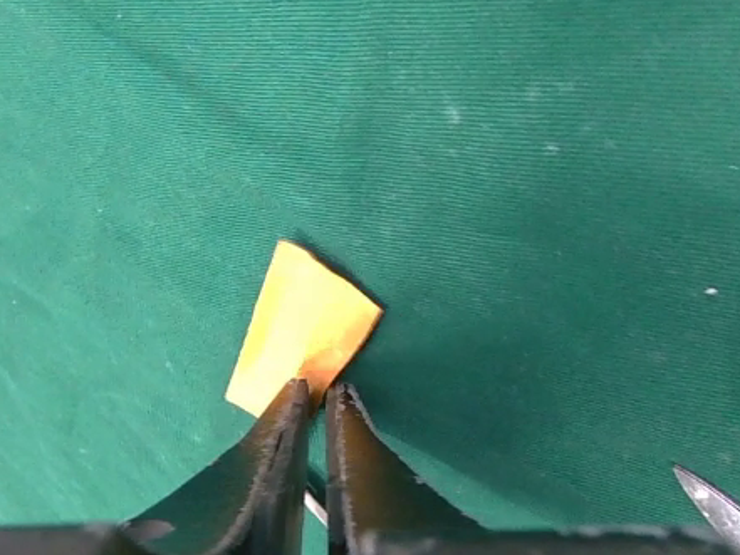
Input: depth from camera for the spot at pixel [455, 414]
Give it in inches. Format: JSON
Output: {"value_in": 5.2}
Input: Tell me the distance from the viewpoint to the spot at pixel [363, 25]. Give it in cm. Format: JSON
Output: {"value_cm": 10.8}
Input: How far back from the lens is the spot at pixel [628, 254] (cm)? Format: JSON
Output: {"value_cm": 10.2}
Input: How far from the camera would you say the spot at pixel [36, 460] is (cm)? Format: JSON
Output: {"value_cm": 25.4}
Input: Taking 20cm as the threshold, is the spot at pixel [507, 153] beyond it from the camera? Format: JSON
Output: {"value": false}
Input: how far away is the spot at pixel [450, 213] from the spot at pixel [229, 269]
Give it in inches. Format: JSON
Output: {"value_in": 2.3}
